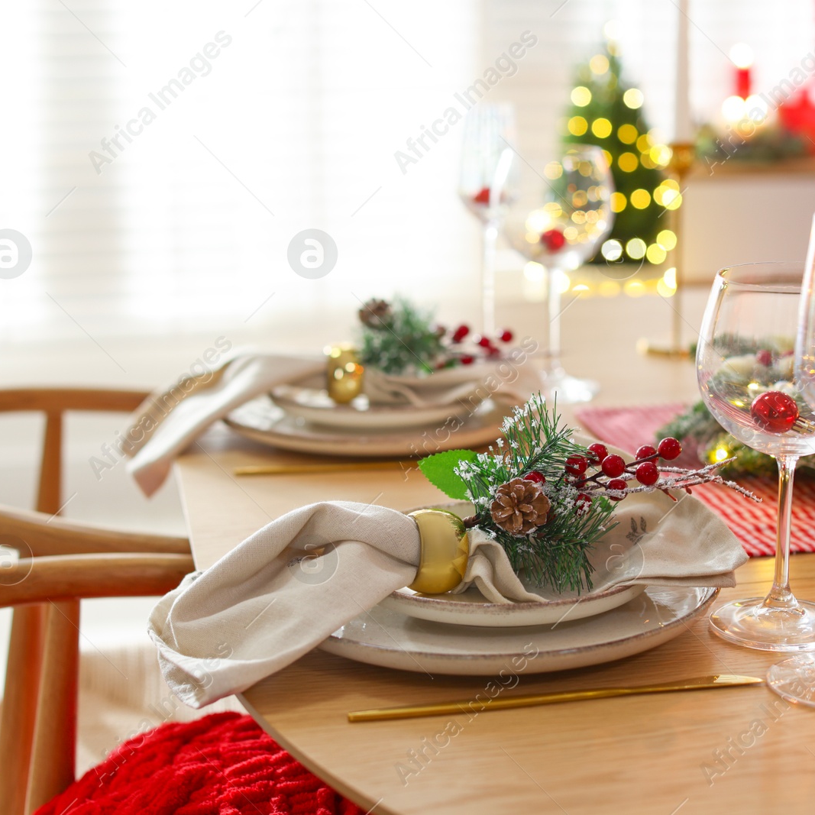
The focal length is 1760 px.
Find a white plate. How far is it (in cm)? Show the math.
Pixel: (518, 643)
Opposite edges: (319, 647), (708, 606)
Apparent span = sqrt((708 - 319)^2 + (647 - 606)^2) = 391 px
Physical span: about 22.0 cm
Depth = focal length * physical span / apparent span = 1760 * 22.0 / 391 = 99.0 cm
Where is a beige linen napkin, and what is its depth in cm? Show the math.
Pixel: (373, 566)
Opposite edges: (148, 625), (726, 527)
Apparent span = sqrt((726 - 148)^2 + (625 - 527)^2) = 586 px
Physical span: about 33.4 cm
Depth = focal length * physical span / apparent span = 1760 * 33.4 / 586 = 100.3 cm
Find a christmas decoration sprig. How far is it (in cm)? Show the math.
Pixel: (554, 491)
Opposite edges: (434, 484), (752, 494)
Apparent span = sqrt((752 - 434)^2 + (494 - 484)^2) = 318 px
Physical span: about 19.1 cm
Depth = focal length * physical span / apparent span = 1760 * 19.1 / 318 = 105.7 cm
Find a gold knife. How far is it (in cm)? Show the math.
Pixel: (545, 699)
Opposite edges: (347, 717), (762, 680)
Apparent span = sqrt((762 - 347)^2 + (717 - 680)^2) = 417 px
Physical span: about 22.7 cm
Depth = focal length * physical span / apparent span = 1760 * 22.7 / 417 = 95.8 cm
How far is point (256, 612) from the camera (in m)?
0.99
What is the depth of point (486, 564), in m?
1.01
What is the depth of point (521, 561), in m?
1.03
